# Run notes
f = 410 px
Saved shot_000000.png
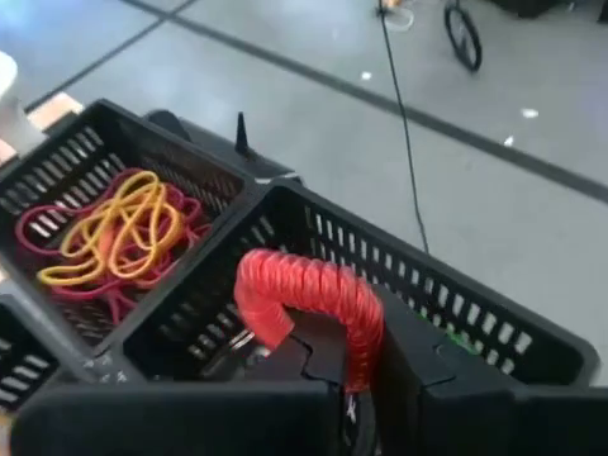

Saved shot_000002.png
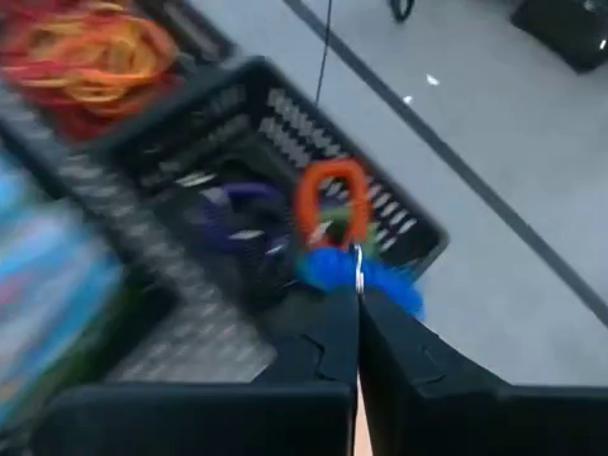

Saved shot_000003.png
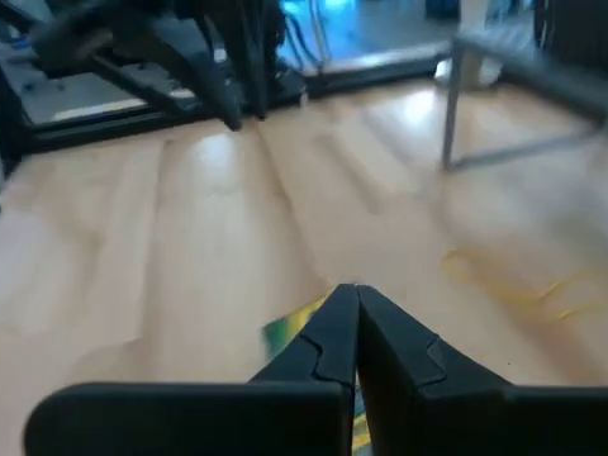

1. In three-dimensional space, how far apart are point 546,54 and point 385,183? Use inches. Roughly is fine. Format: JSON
{"result_in": 7}
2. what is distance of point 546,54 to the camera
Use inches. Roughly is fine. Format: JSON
{"result_in": 11}
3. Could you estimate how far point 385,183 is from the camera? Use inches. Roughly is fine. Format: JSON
{"result_in": 17}
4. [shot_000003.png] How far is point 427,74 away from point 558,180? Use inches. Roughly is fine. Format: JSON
{"result_in": 14}
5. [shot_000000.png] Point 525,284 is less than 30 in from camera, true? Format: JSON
{"result": false}
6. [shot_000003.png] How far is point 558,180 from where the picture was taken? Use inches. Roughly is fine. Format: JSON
{"result_in": 16}
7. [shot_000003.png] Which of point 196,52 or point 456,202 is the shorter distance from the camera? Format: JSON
{"result": "point 196,52"}
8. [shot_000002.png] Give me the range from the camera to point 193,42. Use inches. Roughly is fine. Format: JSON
{"result_in": 10}
